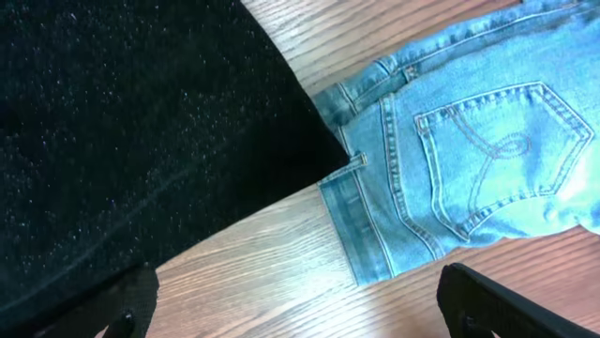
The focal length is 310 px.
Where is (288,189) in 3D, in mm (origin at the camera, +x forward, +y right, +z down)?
(314, -9, 22)

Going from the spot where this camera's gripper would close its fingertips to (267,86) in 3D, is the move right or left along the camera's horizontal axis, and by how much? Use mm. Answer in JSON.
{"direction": "left", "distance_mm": 28}

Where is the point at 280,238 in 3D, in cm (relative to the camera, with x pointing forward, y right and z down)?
(33.2, -1.8, 7.7)

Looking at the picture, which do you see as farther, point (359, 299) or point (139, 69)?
point (359, 299)

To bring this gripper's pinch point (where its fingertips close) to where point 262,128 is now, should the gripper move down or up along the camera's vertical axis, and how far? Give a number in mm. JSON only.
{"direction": "up", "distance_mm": 72}

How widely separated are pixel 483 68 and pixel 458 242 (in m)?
0.166

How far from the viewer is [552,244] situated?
1.104 ft

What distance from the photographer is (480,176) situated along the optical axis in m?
0.298

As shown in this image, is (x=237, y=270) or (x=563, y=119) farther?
(x=237, y=270)

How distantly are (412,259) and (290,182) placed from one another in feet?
0.457

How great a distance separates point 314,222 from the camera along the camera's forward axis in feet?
1.077

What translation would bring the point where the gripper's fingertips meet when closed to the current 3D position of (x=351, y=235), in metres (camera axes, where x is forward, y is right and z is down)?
(0.193, 0.051, 0.029)

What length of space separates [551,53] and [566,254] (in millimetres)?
232

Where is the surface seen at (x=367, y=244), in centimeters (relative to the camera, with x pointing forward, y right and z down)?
(28.7, 6.7, 7.3)

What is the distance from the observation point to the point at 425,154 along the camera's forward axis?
0.279 metres

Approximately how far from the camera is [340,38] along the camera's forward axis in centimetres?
28.4

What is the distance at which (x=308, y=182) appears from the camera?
1.005 feet

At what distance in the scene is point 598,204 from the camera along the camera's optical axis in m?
0.281

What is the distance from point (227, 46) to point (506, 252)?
1.207 feet

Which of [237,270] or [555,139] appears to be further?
[237,270]

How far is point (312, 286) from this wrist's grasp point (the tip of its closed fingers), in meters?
0.273

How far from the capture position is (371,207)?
0.289 meters

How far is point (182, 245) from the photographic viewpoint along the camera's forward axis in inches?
12.75

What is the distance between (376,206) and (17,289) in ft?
1.248

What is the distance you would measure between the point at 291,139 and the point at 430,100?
0.130 meters
